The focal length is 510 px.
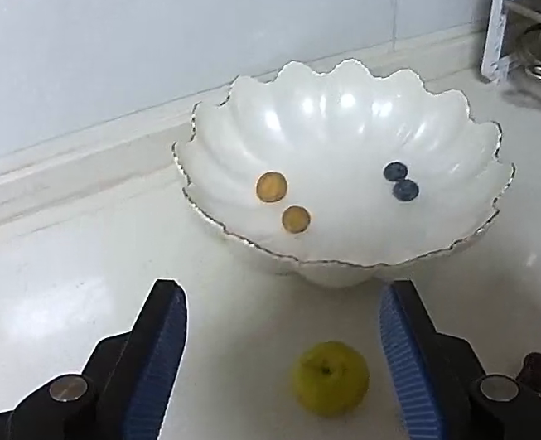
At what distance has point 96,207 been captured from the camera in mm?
478

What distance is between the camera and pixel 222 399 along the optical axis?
13.01 inches

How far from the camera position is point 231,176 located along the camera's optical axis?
1.545 ft

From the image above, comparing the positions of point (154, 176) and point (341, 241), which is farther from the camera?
point (154, 176)

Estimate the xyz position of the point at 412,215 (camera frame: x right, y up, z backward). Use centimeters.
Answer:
(12.5, 0.2, -43.5)

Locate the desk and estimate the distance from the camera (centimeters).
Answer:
[24,305], 39.1 centimeters

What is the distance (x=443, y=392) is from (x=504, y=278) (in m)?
0.348

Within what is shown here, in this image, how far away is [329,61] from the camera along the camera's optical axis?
0.555 metres

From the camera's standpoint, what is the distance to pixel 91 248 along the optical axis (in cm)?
43.7

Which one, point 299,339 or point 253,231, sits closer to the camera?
point 299,339

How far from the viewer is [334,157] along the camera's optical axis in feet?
1.662

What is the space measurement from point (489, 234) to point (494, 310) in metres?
0.084

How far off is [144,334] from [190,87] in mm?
428

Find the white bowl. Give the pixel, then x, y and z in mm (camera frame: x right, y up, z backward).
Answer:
(347,131), at (80, 91, -520)

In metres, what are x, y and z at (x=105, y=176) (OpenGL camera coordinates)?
(-0.166, 0.041, -0.493)

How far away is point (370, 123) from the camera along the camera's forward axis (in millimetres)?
514

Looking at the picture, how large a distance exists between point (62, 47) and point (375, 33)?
1.157ft

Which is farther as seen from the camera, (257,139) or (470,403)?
(257,139)

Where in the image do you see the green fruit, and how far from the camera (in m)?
(330, 377), 0.296 m

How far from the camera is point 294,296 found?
1.289 ft
